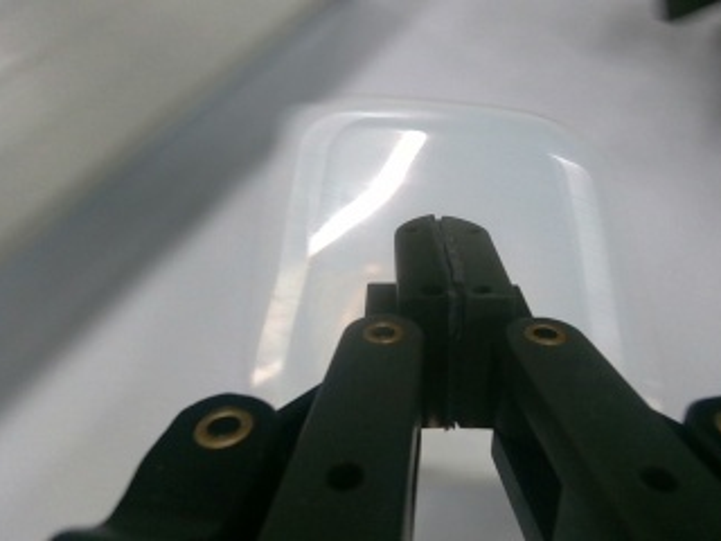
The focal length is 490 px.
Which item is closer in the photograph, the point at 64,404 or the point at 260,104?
the point at 64,404

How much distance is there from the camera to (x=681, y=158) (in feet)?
0.857

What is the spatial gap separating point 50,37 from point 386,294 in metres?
0.239

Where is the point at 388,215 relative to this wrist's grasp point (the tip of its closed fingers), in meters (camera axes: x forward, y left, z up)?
(0.121, 0.001, 0.021)

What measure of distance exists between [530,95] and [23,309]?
26.4 centimetres

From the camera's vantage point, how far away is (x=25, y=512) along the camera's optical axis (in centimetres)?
16.9

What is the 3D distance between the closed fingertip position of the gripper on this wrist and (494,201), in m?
0.142

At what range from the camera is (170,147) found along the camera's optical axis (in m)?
0.236

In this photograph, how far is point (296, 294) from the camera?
0.682ft

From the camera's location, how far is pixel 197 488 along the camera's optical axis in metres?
0.054

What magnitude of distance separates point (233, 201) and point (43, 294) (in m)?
0.081

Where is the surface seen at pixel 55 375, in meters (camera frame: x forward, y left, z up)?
(0.189, 0.111, -0.038)

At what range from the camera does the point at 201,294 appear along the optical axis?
0.206m

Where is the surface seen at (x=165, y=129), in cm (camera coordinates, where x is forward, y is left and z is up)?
(23.0, 8.8, 6.4)

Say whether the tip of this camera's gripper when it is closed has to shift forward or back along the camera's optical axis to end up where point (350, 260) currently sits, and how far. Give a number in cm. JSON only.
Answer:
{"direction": "forward", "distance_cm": 11.0}

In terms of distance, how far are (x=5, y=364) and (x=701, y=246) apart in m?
0.312

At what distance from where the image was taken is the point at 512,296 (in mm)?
83

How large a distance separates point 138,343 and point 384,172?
0.428 feet

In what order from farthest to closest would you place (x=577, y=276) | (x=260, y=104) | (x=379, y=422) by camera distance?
1. (x=260, y=104)
2. (x=577, y=276)
3. (x=379, y=422)

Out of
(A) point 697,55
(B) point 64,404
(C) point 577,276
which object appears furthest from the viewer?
(A) point 697,55

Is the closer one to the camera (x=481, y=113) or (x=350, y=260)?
(x=350, y=260)

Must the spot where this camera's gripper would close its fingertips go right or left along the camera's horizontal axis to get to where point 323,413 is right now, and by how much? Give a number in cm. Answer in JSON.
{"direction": "left", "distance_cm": 1.9}

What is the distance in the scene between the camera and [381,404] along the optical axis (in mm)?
63

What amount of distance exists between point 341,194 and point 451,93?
3.66 inches

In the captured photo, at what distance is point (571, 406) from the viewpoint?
0.060 metres

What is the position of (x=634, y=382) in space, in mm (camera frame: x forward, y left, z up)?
(200, -118, -48)
